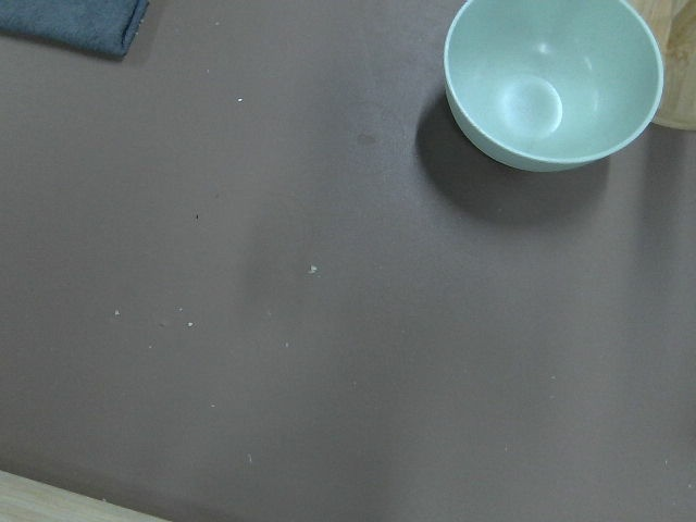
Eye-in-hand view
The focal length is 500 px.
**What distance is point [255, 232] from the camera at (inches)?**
13.6

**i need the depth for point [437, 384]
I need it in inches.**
12.6

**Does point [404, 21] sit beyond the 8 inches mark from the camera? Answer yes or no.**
yes

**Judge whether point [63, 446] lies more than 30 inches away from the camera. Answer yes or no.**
no

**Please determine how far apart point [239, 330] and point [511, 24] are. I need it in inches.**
10.9

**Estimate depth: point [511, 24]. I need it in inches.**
13.6

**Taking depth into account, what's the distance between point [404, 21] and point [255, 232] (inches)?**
7.7

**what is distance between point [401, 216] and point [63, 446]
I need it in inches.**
10.4

